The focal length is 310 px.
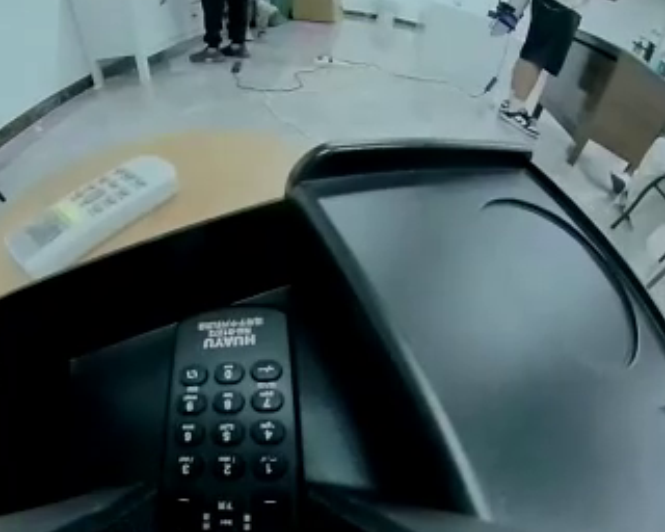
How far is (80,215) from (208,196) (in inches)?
3.70

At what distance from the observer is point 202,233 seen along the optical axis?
0.369ft

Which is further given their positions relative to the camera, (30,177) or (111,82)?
(111,82)

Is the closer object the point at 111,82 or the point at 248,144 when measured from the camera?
the point at 248,144

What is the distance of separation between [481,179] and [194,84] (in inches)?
83.45

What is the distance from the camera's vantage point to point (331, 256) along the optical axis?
102mm

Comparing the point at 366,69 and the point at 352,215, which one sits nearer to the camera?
the point at 352,215

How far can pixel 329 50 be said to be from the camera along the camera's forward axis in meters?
2.621

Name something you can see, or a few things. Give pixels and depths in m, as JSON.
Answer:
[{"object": "open black container", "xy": [48, 379], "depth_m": 0.093}, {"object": "long black remote control", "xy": [225, 462], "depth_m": 0.083}]

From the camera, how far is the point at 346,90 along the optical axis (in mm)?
1857

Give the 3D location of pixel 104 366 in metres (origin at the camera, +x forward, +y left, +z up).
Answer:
(0.115, 0.104, -0.045)

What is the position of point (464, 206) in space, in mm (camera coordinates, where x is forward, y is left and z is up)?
(133, -54, 25)

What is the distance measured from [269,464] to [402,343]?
0.055m

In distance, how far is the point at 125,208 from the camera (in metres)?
0.180

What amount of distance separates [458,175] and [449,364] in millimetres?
96

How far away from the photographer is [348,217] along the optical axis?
0.366ft

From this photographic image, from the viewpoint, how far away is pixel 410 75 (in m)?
2.360

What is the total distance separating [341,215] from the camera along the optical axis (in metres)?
0.112
